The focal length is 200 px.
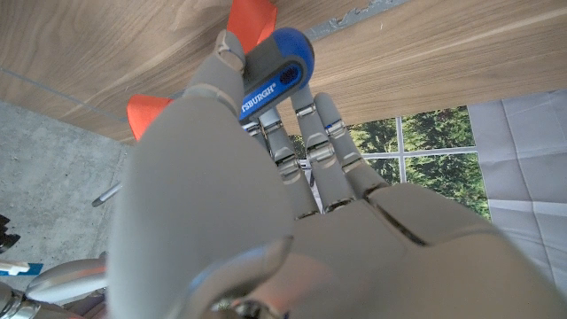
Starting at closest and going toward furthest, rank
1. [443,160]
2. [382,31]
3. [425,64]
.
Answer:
[382,31], [425,64], [443,160]

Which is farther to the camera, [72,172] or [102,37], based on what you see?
[72,172]

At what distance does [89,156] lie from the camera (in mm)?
695

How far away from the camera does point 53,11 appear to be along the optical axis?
0.930 feet

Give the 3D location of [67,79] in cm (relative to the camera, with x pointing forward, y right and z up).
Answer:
(42.7, -45.7, 16.9)

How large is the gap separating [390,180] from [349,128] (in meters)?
0.152

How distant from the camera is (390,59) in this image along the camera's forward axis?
0.305 metres

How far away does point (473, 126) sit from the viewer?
374 mm

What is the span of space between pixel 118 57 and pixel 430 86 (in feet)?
1.829

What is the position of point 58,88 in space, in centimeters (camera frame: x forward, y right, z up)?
(46.3, -51.6, 16.5)

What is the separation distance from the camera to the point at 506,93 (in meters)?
0.348

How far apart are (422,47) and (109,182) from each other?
98.0 centimetres

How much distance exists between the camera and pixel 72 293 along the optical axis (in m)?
0.194

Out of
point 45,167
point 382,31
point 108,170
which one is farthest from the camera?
point 108,170

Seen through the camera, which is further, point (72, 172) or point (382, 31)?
point (72, 172)

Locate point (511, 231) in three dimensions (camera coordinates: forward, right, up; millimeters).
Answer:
(308, 363, -96)

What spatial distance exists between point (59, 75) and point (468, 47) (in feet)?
2.433

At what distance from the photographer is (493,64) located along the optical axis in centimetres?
29.6

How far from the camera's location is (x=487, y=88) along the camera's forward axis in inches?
13.40

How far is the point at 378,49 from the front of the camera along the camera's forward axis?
0.950ft

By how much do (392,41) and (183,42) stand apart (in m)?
0.313

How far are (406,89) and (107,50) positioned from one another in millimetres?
531

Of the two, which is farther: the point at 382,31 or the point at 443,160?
the point at 443,160
